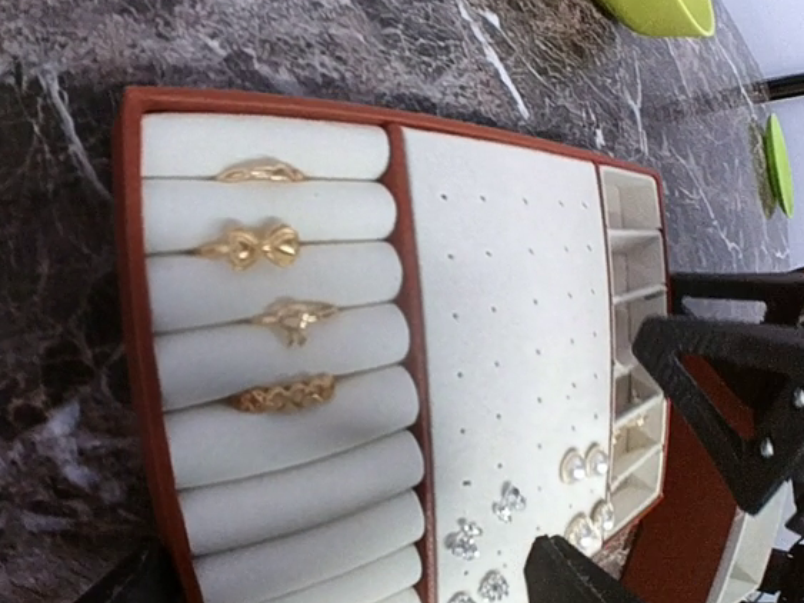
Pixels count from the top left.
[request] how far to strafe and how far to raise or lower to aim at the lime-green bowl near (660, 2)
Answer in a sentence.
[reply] Centering the claw on the lime-green bowl near (660, 2) means moving it 147 millimetres to the right and 154 millimetres up.
